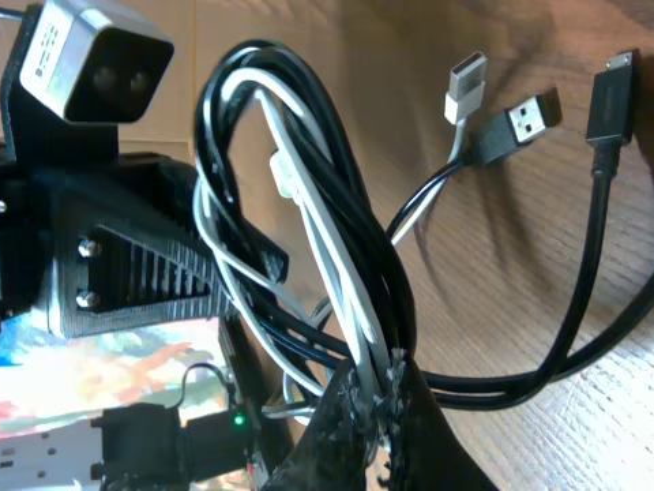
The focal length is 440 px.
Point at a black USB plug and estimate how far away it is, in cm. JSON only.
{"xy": [611, 113], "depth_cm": 12.1}
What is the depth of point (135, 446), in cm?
41.3
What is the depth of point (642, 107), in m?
0.12
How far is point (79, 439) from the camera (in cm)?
39.9
